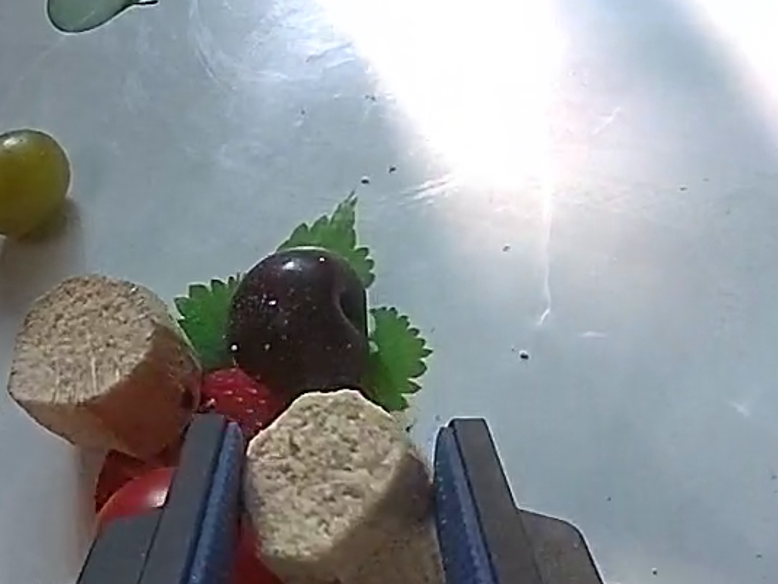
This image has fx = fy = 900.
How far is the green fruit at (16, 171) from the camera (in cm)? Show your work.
True span ≈ 2.6 cm
Edge pixels: (16, 131), (16, 238)
Span in the image = 238 − 131 = 107 px
Depth = focal length × true span / span in the image = 900 × 2.6 / 107 = 21.9 cm
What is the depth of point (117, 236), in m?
0.213
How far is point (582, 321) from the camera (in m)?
0.161
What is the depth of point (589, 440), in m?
0.147
